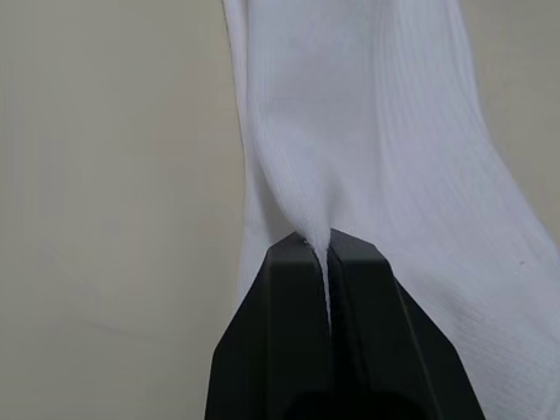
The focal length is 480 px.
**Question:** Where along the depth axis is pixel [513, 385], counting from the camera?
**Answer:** Depth: 9.6cm.

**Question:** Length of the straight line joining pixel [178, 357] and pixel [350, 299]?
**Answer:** The distance is about 5.6cm.

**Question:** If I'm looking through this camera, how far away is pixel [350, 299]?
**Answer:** It's 7.0cm away.

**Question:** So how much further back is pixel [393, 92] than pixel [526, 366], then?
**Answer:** Around 3.5cm deeper.

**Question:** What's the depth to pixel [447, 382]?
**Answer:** Roughly 6.3cm.

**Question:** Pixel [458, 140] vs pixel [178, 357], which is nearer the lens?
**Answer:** That would be pixel [178, 357].

